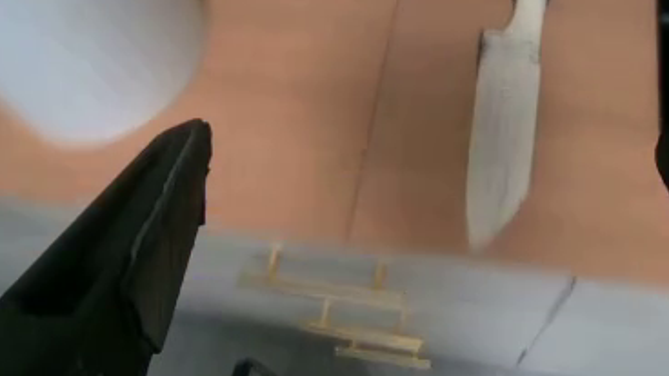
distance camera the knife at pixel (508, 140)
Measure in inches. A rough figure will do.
The estimated depth of the knife at pixel (508, 140) from the camera is 15 inches.

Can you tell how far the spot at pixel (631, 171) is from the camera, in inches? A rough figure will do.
The camera is separated from the spot at pixel (631, 171) by 15 inches.

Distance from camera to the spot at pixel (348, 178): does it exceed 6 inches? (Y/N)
Y

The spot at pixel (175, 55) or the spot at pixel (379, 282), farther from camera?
Between the spot at pixel (175, 55) and the spot at pixel (379, 282), the more distant from the lens is the spot at pixel (175, 55).

